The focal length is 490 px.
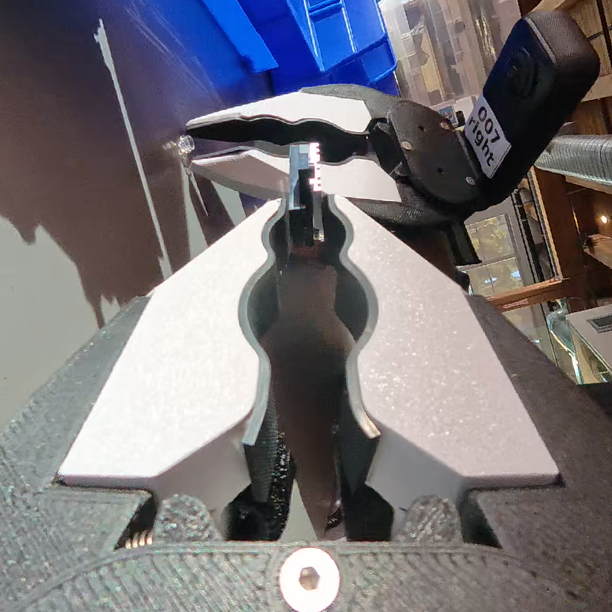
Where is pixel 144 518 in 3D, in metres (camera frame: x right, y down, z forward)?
(-0.020, 0.026, 0.065)

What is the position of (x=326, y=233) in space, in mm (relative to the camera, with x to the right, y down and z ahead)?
(5, -20, 127)

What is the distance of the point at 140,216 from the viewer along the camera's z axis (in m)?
0.170

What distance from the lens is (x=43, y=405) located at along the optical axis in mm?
76

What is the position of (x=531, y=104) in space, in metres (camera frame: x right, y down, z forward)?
(0.105, -0.095, 0.216)

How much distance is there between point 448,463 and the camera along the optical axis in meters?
0.068

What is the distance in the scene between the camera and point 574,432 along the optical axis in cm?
7.2

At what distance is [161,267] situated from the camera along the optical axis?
0.175 meters

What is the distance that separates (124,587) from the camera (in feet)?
0.176

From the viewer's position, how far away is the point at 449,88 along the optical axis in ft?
5.345

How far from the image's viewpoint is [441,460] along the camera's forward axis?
0.068 m

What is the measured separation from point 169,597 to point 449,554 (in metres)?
0.030

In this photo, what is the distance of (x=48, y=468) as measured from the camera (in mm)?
68
